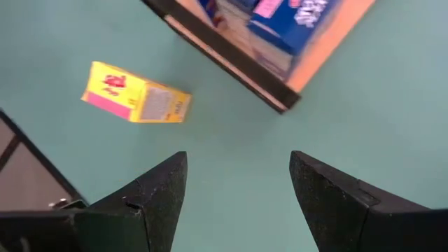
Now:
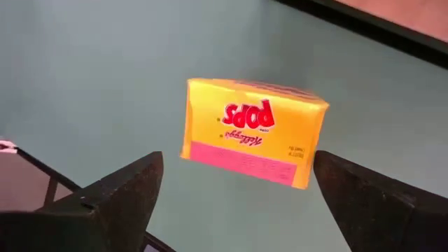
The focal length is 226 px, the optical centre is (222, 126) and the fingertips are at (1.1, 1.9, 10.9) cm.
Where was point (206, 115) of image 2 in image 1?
[96, 79]
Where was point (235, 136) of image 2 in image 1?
[108, 90]
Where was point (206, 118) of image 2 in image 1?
[96, 81]
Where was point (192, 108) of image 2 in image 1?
[91, 76]
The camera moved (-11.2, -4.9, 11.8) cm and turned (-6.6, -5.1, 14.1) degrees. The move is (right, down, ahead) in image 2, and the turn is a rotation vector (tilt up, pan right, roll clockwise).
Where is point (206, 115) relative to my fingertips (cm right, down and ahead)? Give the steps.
Match in image 1: (96, 79)
Lens distortion: small
Without the rotation = (96, 79) rotated by (6.6, 5.1, -14.1) degrees = (108, 84)
Disparity in x = 108 - 206 = -98 px
Pixels from centre = 108 - 222 = -114 px
Depth = (focal length × move right - pixels from centre × move ahead) / disparity = (226 × (-11.2) - (-114) × 11.8) / (-98) = (-2531.2 - (-1345.2)) / (-98) = -1186 / (-98) = 12.1 cm
Right of the camera = (x - centre x) × depth / focal length = (206 - 222) × 12.1 / 226 = -0.9 cm
Down from the camera = (y - centre y) × depth / focal length = (115 - 126) × 12.1 / 226 = -0.6 cm
Offset = (right, down, depth) - fingertips = (-0.9, -0.6, 12.1) - (1.1, 1.9, 10.9) = (-2.0, -2.5, 1.2) cm
Would closing now pinch that exact spot? no
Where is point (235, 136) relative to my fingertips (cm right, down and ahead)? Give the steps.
Match in image 1: (108, 90)
Lens distortion: small
Without the rotation = (108, 90) rotated by (6.6, 5.1, -14.1) degrees = (122, 91)
Disparity in x = 122 - 235 = -113 px
Pixels from centre = 122 - 222 = -100 px
Depth = (focal length × move right - pixels from centre × move ahead) / disparity = (226 × (-11.2) - (-100) × 11.8) / (-113) = (-2531.2 - (-1180)) / (-113) = -1351.2 / (-113) = 12.0 cm
Right of the camera = (x - centre x) × depth / focal length = (235 - 222) × 12.0 / 226 = 0.7 cm
Down from the camera = (y - centre y) × depth / focal length = (136 - 126) × 12.0 / 226 = 0.5 cm
Offset = (right, down, depth) - fingertips = (0.7, 0.5, 12.0) - (1.1, 1.9, 10.9) = (-0.4, -1.4, 1.1) cm
Would closing now pinch that exact spot? maybe
